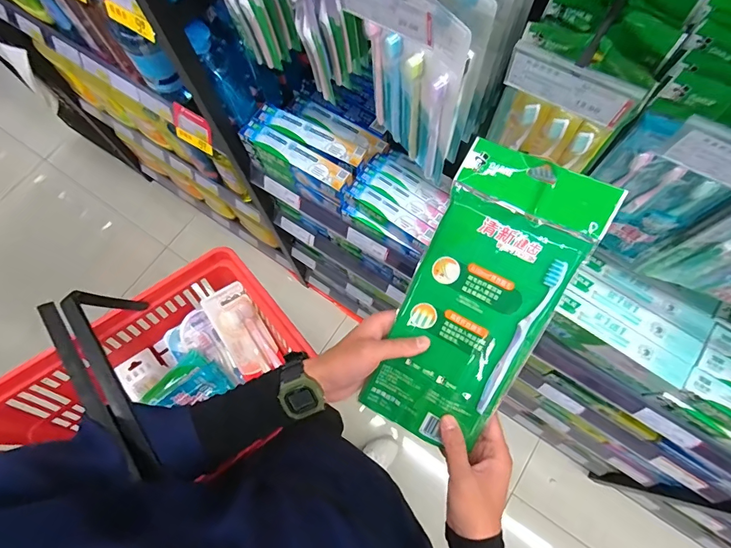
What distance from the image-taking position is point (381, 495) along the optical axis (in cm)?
51.8

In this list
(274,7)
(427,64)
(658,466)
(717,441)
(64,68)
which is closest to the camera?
(427,64)

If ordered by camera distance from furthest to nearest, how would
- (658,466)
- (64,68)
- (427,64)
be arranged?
(64,68), (658,466), (427,64)

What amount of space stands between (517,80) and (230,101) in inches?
21.45

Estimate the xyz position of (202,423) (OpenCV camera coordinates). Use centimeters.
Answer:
(-16.4, 15.0, 40.6)

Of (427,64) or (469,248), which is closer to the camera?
(469,248)

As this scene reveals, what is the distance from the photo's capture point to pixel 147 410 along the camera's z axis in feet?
1.39

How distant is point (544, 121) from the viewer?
47.8cm

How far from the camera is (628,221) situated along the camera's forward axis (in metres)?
0.53

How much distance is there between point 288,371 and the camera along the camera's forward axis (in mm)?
400

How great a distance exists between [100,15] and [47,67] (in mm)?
701

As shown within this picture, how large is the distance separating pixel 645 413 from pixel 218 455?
2.238 feet

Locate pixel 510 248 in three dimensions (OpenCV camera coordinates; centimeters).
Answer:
(13.0, -2.3, 36.1)

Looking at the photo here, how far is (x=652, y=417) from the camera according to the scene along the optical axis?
0.68m

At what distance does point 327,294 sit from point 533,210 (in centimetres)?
117.8

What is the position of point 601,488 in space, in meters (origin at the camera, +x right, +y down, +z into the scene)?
(0.741, 0.672, 1.268)

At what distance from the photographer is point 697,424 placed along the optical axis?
24.83 inches

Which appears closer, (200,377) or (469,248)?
(469,248)

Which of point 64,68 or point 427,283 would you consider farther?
point 64,68

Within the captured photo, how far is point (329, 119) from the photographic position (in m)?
0.83

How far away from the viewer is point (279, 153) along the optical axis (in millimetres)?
740

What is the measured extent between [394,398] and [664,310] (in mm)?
482

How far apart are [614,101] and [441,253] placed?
17.9cm
